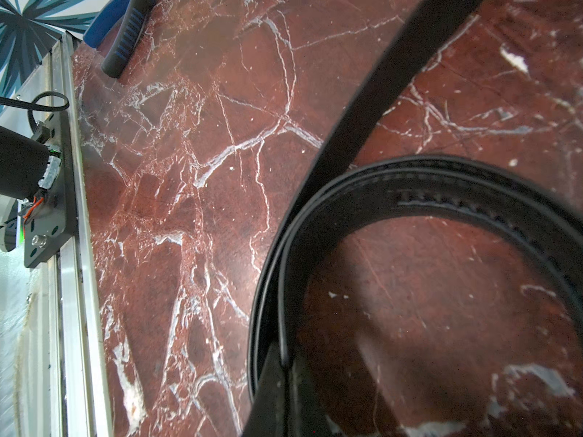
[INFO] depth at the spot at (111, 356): 0.175 metres
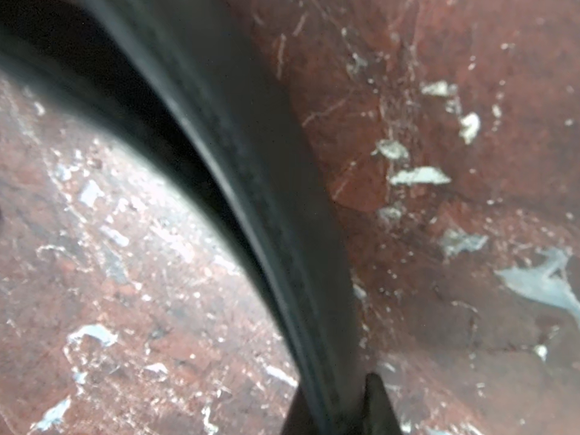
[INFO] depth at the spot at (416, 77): 0.078 metres
